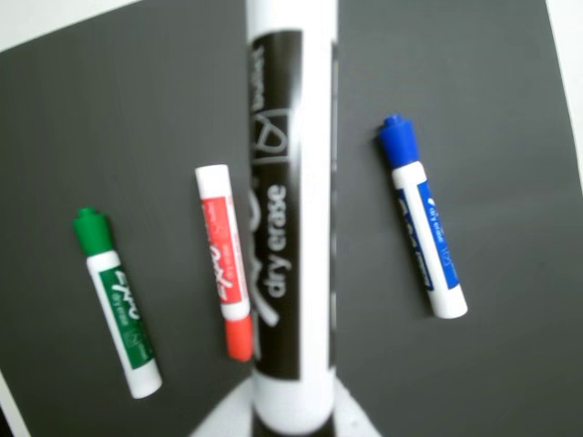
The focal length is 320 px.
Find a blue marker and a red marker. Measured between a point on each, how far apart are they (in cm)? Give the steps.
Blue marker: pixel (421, 214), depth ≈ 17.7 cm
Red marker: pixel (225, 259), depth ≈ 18.5 cm
Difference across the image ≈ 11.4 cm
Depth difference = 18.5 - 17.7 = 0.8 cm
Straight-line distance = sqrt(difference across the image^2 + depth difference^2) = sqrt(11.4^2 + 0.8^2) = 11.4 cm
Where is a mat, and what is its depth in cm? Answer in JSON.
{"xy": [138, 109], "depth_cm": 19.4}
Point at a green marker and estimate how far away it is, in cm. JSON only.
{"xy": [117, 301], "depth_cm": 19.5}
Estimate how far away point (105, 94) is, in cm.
19.4
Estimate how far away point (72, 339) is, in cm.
21.6
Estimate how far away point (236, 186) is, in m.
0.199
